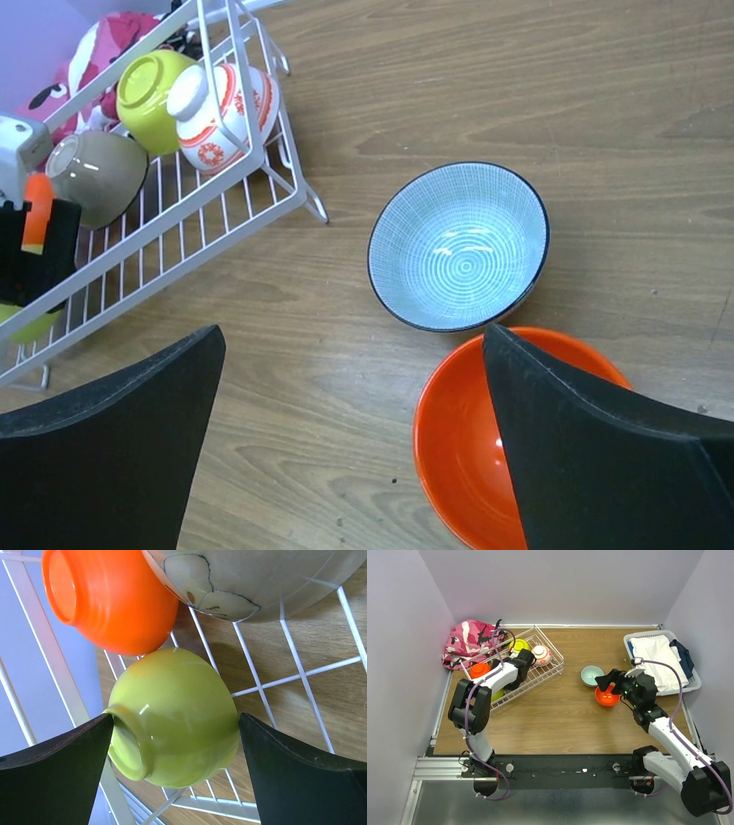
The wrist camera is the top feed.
- If I'm looking through this camera, how far away is the pale teal bowl @ x=459, y=245?
A: 4.8 cm
B: 9.0 cm
C: 31.9 cm
D: 16.9 cm
- C
- The spot at x=120, y=18 or the spot at x=378, y=274: which one is nearer the camera?
A: the spot at x=378, y=274
B: the spot at x=120, y=18
- A
- Is the spot at x=292, y=429 more distant from the camera than 70 cm?
A: Yes
B: No
- B
- Using depth, how far is the spot at x=717, y=59 from the pale teal bowl @ x=459, y=245?
A: 10.2 cm
B: 20.9 cm
- B
